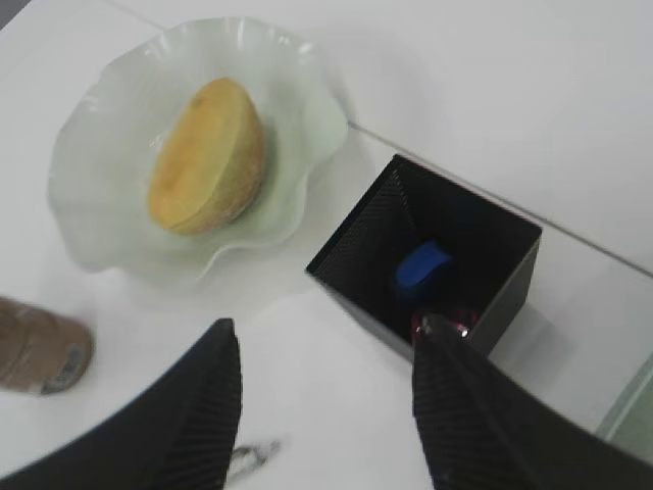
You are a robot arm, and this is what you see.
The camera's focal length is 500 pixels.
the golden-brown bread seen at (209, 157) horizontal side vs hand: left
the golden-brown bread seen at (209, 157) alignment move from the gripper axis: 7 cm left, 2 cm down
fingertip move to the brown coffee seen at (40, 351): 17 cm left, 13 cm down, 16 cm forward
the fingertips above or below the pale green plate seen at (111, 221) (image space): below
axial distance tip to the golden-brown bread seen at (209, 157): 22 cm
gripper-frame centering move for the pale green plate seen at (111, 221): 15 cm left, 8 cm down
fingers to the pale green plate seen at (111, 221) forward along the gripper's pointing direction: 24 cm
